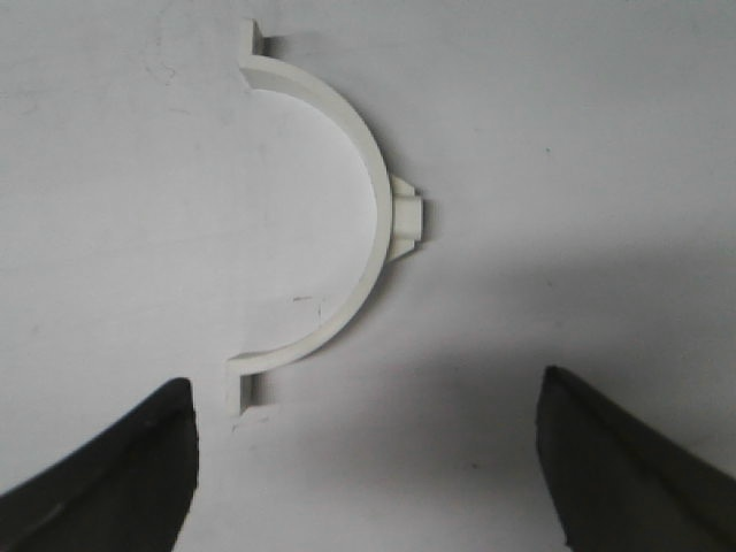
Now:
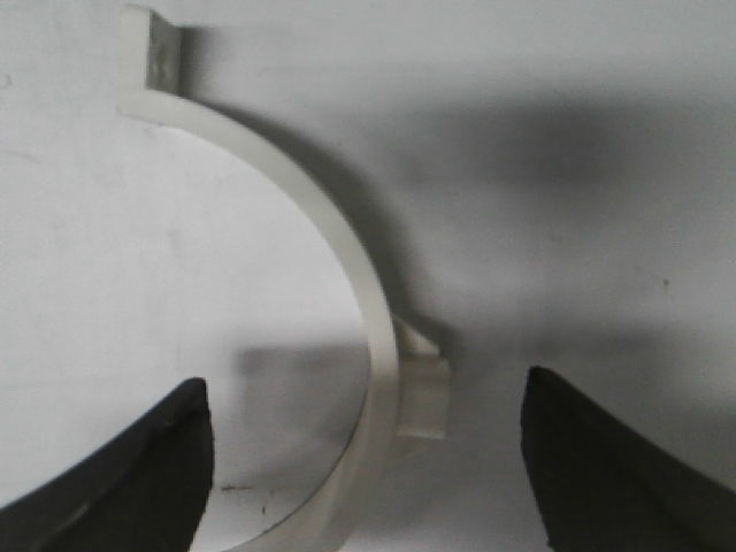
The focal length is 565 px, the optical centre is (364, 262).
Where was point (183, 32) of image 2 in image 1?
[266, 39]
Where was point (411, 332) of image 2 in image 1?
[398, 180]
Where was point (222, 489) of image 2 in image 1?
[294, 298]
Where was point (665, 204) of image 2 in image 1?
[545, 106]
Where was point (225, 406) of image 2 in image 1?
[294, 245]
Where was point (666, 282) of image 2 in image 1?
[553, 151]
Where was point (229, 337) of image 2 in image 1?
[295, 203]
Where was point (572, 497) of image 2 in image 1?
on the gripper
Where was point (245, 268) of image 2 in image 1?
[302, 163]
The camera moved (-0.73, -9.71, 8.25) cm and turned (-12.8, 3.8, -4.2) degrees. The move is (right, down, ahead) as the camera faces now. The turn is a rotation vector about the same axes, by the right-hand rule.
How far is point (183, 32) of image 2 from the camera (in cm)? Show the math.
Same point in image 1: (266, 39)
Lens distortion: small
Corrected for the turn = (266, 39) rotated by (12.8, -3.8, 4.2) degrees = (236, -138)
Disparity in y = -138 - 32 = -170 px
Pixels from centre = -138 - 262 = -400 px
Depth = (focal length × move down - pixels from centre × move ahead) / disparity = (565 × (-9.71) - (-400) × 8.25) / (-170) = (-5486.15 - (-3300)) / (-170) = -2186.15 / (-170) = 12.9 cm
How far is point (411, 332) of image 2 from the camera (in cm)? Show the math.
Same point in image 1: (398, 180)
Lens distortion: small
Corrected for the turn = (398, 180) rotated by (12.8, -3.8, 4.2) degrees = (372, 46)
Disparity in y = 46 - 332 = -286 px
Pixels from centre = 46 - 262 = -216 px
Depth = (focal length × move down - pixels from centre × move ahead) / disparity = (565 × (-9.71) - (-216) × 8.25) / (-286) = (-5486.15 - (-1782)) / (-286) = -3704.15 / (-286) = 13.0 cm
